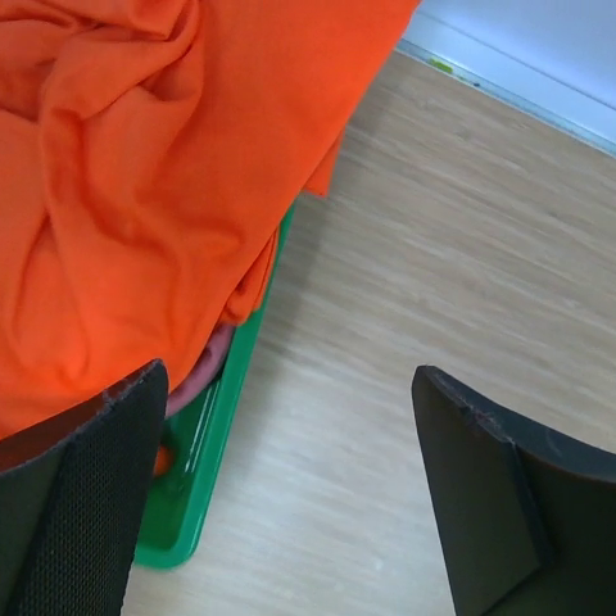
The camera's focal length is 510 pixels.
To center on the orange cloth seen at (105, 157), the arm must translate left.
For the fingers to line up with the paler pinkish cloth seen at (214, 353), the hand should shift five centimetres left.
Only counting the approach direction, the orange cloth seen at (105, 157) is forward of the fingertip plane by fifteen centimetres.
